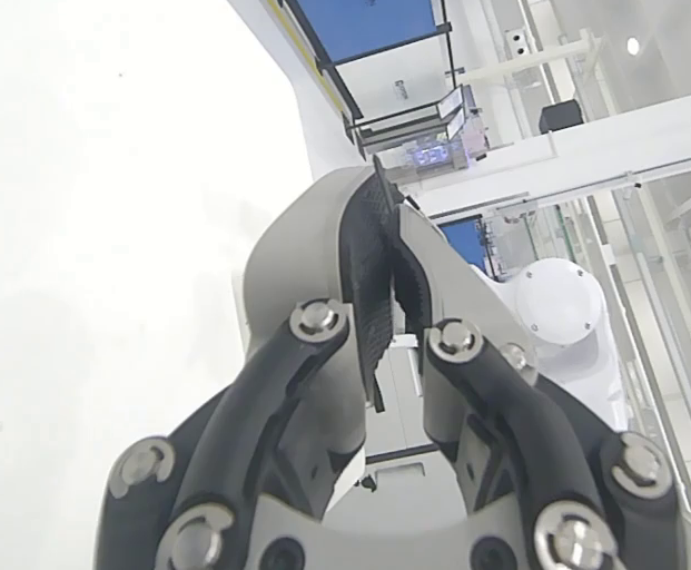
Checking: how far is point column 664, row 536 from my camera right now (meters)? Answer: Its depth is about 0.07 metres.
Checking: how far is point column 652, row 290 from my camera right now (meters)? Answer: Its depth is about 4.94 metres.
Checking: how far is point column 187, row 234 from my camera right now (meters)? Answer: Its depth is about 0.40 metres.
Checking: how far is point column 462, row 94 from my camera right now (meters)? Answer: Its depth is about 4.18 metres.
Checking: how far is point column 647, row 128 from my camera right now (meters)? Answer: Its depth is about 3.41 metres.
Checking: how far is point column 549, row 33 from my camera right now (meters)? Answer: Its depth is about 4.82 metres.
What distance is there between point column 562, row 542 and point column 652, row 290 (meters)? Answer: I get 5.80 metres.
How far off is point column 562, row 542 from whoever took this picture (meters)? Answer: I'd say 0.06 metres.
